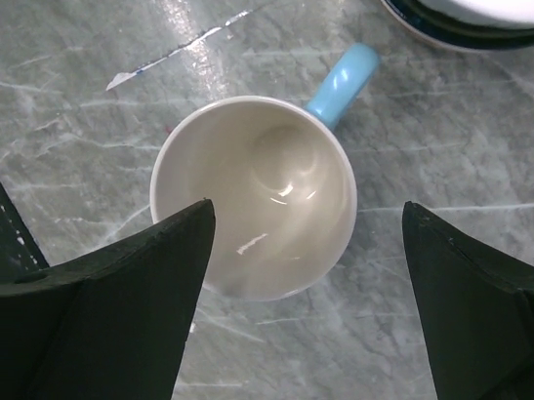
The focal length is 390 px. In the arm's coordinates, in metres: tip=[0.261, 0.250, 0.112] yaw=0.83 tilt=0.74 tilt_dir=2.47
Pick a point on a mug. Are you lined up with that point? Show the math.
Mug: at (266, 156)
Going straight down, the gripper lands at: (323, 173)
Gap right in the image ~ -0.037 m
Gap up in the image ~ 0.009 m
Image right, in the arm's axes = (cos(yaw), sin(yaw)) = (cos(0.83), sin(0.83)) = (0.675, 0.738)
Image up, in the arm's axes = (-sin(yaw), cos(yaw)) = (-0.738, 0.675)
Move = gap right * image right + gap up * image up = -0.037 * (0.675, 0.738) + 0.009 * (-0.738, 0.675) = (-0.032, -0.021) m
Target = tip + move = (0.261, 0.250) + (-0.032, -0.021) = (0.229, 0.229) m
Distance to move = sqrt((-0.032)**2 + (-0.021)**2) = 0.038 m
Lined up (within 0.02 m)? 0.038 >= 0.02, so no
